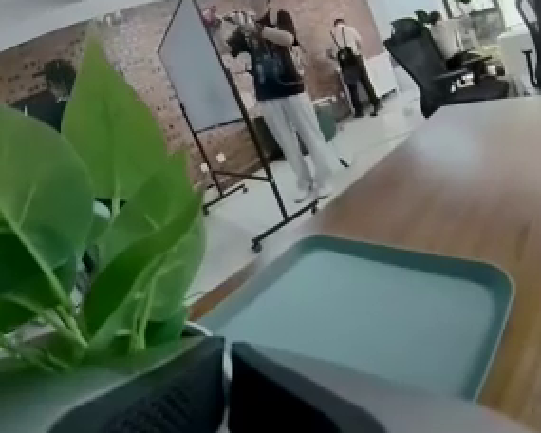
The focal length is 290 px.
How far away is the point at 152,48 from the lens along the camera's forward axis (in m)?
2.774

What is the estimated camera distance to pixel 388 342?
224 millimetres

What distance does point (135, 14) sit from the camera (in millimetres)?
2592

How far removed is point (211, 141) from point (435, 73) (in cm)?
241.8

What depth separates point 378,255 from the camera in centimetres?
31.6

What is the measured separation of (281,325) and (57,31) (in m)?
3.519

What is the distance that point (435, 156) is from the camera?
489 millimetres

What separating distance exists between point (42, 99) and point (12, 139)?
8.062 feet

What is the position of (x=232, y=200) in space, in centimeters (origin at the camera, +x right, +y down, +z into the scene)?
(-40.0, -16.9, 302.2)

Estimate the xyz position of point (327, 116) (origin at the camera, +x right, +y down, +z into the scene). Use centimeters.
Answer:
(79.3, -133.3, 376.1)

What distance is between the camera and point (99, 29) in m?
2.394

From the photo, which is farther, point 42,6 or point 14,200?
point 42,6

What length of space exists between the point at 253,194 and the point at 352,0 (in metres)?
4.364

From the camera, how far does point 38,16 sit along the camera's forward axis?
198.3cm

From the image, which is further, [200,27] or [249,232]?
[249,232]

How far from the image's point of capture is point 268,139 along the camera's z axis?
12.106ft

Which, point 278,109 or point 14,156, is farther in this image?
point 278,109
